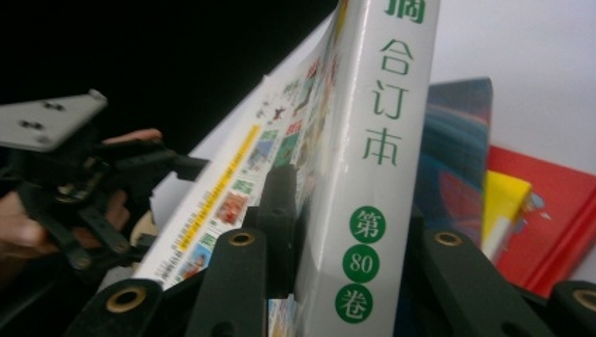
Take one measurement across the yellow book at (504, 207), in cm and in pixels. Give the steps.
Real size ≈ 3.7 cm
Endpoints: (499, 254), (509, 176)
Size in pixels = sqrt((509 - 499)^2 + (254 - 176)^2) = 79 px
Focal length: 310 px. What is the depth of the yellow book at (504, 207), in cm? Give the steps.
Depth = focal length * real size / size in pixels = 310 * 3.7 / 79 = 14.5 cm
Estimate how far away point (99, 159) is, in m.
0.246
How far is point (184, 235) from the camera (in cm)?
21.9
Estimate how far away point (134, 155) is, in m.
0.266
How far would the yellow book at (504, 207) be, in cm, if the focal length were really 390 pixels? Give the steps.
Depth = focal length * real size / size in pixels = 390 * 3.7 / 79 = 18.3 cm
